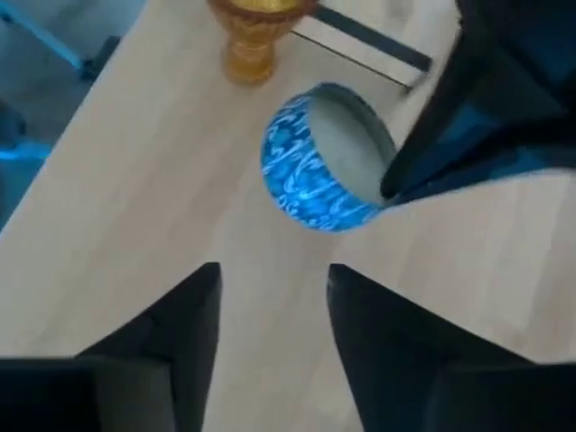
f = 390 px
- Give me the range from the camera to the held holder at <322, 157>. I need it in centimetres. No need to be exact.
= 14
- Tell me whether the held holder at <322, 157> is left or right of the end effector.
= right
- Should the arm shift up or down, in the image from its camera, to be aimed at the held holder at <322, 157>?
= up
